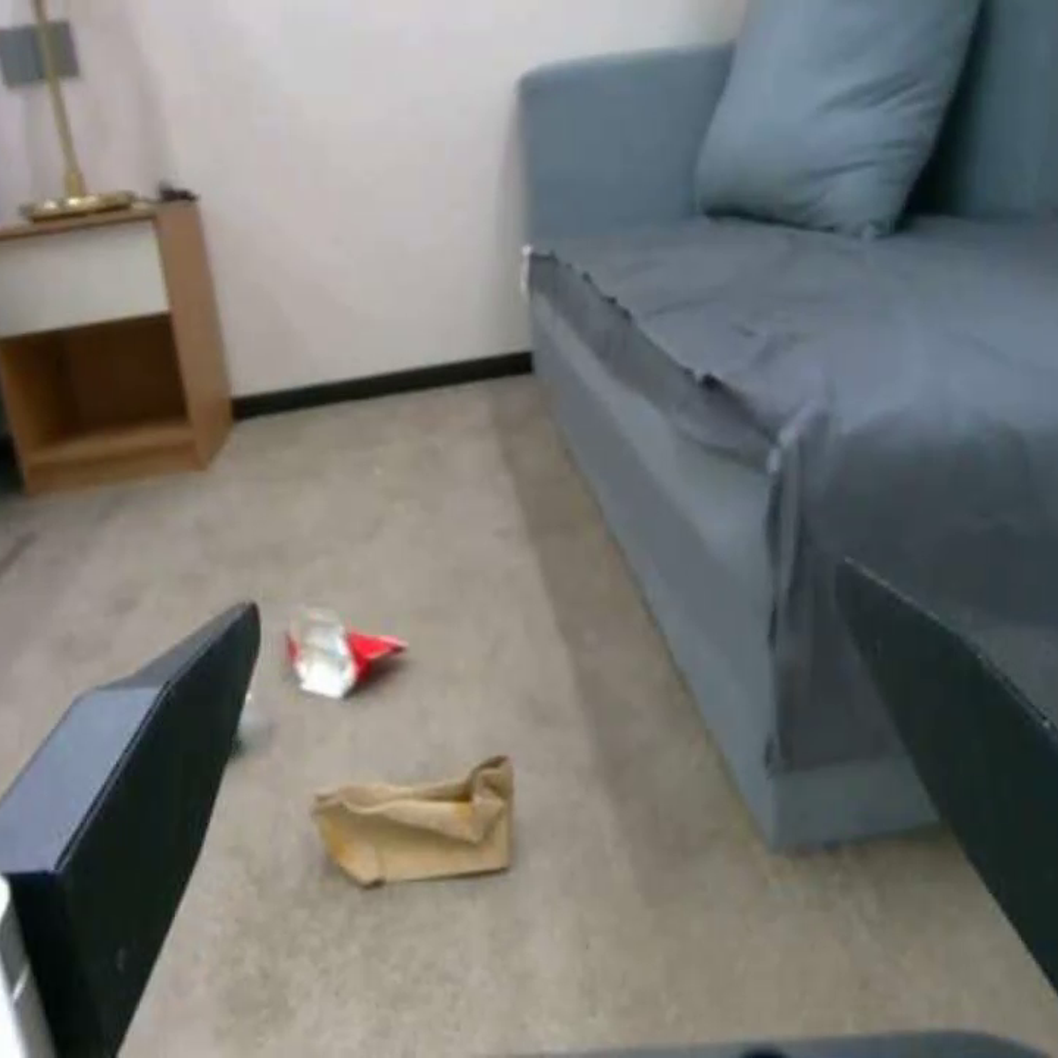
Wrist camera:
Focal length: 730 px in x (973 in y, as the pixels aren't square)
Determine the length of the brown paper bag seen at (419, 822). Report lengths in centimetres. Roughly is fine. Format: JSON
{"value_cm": 17}
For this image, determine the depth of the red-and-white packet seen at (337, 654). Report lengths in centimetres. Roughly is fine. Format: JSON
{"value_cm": 89}
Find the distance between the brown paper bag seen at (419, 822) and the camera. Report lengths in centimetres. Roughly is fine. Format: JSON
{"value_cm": 64}
